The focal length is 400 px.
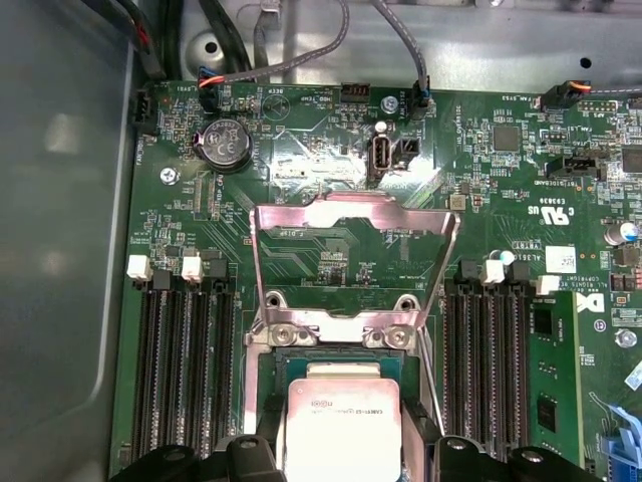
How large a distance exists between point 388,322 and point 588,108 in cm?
13.3

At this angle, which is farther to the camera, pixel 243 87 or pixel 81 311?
pixel 243 87

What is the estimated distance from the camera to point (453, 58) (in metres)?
0.193

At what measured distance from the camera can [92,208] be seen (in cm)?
14.6

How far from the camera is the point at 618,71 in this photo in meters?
0.194

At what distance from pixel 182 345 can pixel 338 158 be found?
0.102m

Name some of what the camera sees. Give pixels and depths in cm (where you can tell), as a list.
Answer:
- big flat circuit board [331,162]: 17.3 cm
- thin square metal cpu cover [302,220]

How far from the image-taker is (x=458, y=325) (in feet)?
0.533

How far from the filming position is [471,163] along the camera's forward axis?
0.570ft

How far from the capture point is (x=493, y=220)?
0.560 feet

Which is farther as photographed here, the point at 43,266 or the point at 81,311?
the point at 81,311

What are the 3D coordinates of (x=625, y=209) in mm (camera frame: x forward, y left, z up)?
(172, -134, 16)

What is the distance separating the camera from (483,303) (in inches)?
6.37

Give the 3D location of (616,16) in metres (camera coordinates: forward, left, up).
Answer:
(0.198, -0.149, 0.116)

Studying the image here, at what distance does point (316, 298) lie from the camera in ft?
0.542

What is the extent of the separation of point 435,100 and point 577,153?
67 millimetres

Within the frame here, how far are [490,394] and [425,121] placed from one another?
118mm

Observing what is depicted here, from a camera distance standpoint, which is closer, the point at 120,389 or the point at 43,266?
the point at 43,266
